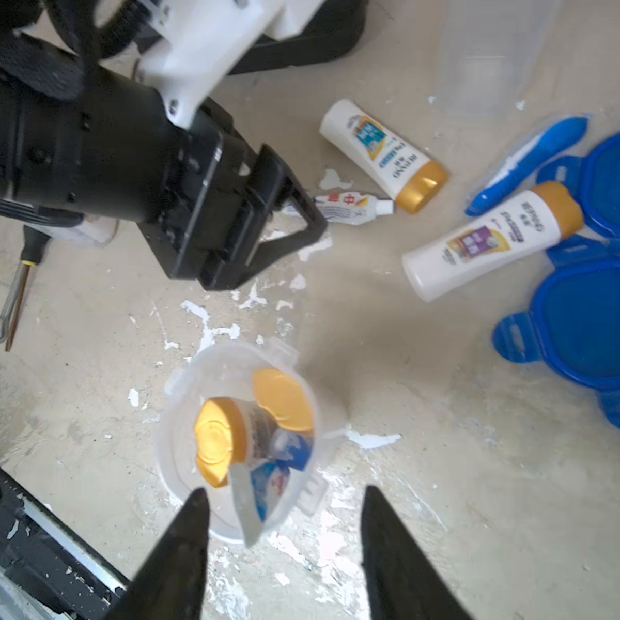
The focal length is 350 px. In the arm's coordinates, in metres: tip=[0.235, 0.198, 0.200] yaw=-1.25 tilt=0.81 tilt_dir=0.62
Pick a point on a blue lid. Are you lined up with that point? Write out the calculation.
Blue lid: at (609, 321)
Spot straight below the gripper: (356, 453)
Error right in the picture: about 0.173 m
Error up in the picture: about 0.083 m
Picture right, in the arm's axes = (cos(yaw), sin(yaw)) = (cos(-1.25), sin(-1.25)) = (0.315, -0.949)
Picture up, in the arm's axes = (-sin(yaw), cos(yaw)) = (0.949, 0.315)
Move = error right * picture right + error up * picture up = 0.173 * (0.315, -0.949) + 0.083 * (0.949, 0.315) = (0.133, -0.138) m
Target = tip + move = (0.235, 0.198) + (0.133, -0.138) = (0.368, 0.060) m
Distance to move = sqrt(0.133^2 + (-0.138)^2) = 0.192 m
Lined up (within 0.02 m)? 0.192 >= 0.02, so no
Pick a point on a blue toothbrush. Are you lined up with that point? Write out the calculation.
Blue toothbrush: at (564, 134)
Spot straight below the gripper: (356, 453)
Error right in the picture: about 0.169 m
Error up in the picture: about 0.218 m
Picture right, in the arm's axes = (cos(yaw), sin(yaw)) = (cos(-1.25), sin(-1.25)) = (0.315, -0.949)
Picture up, in the arm's axes = (-sin(yaw), cos(yaw)) = (0.949, 0.315)
Move = error right * picture right + error up * picture up = 0.169 * (0.315, -0.949) + 0.218 * (0.949, 0.315) = (0.260, -0.092) m
Target = tip + move = (0.235, 0.198) + (0.260, -0.092) = (0.495, 0.106) m
Distance to move = sqrt(0.260^2 + (-0.092)^2) = 0.276 m
Lined up (within 0.02 m)? 0.276 >= 0.02, so no
